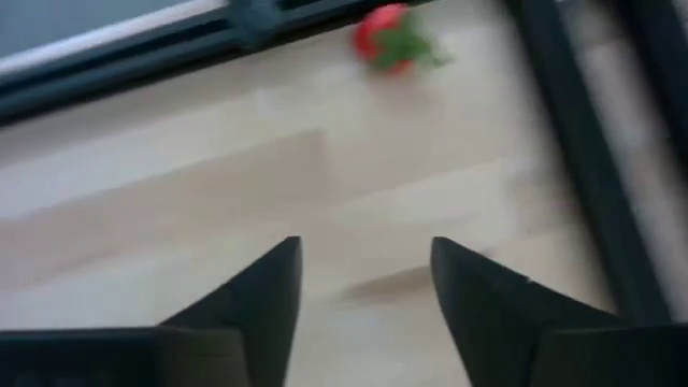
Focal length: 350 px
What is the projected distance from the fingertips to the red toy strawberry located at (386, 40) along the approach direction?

0.086 m

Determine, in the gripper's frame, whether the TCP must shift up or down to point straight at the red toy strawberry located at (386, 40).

up

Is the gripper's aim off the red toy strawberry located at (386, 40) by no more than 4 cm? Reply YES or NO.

NO

